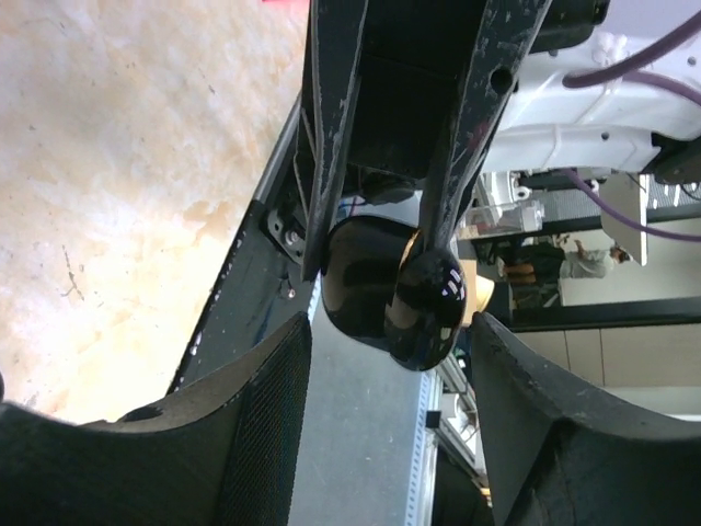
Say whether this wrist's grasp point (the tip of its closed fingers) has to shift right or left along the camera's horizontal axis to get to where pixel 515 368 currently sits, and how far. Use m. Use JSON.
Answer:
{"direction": "right", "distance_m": 0.022}

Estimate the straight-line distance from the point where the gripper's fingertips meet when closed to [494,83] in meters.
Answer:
0.089

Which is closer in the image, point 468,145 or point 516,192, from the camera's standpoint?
point 468,145

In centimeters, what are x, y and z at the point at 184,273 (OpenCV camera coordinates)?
(-11.9, 0.8, 35.2)

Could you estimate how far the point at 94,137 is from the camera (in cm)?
29.8

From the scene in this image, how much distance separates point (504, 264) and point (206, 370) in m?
5.365

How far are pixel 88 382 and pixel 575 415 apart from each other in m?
0.280

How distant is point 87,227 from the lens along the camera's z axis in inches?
11.37

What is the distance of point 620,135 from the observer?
14.70 inches

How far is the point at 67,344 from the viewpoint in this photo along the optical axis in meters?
0.271

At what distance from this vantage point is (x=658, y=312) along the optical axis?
3.881 meters

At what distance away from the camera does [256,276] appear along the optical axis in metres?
0.423

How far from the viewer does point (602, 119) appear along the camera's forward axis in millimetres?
334

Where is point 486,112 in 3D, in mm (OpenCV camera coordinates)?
(46, -51, 157)

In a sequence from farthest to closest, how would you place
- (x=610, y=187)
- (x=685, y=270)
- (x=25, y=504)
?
(x=685, y=270) > (x=610, y=187) > (x=25, y=504)

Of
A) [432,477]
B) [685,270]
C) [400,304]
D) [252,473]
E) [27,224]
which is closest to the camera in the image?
[252,473]

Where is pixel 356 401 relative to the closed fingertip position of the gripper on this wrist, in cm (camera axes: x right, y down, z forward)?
(-0.5, 14.5, 41.5)

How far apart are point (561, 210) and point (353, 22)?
15.419ft

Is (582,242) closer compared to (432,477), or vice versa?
(432,477)

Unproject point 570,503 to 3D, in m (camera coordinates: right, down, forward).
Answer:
(0.032, 0.035, 0.065)

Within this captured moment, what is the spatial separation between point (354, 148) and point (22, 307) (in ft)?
0.617

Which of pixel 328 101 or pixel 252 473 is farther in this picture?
pixel 328 101

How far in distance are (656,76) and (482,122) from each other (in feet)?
0.748

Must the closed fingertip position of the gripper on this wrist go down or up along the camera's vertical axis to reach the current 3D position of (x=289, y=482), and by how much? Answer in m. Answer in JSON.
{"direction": "down", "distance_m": 0.037}

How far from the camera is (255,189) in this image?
1.437ft

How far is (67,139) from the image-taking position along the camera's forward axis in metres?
0.283

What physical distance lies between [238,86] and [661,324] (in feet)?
14.764
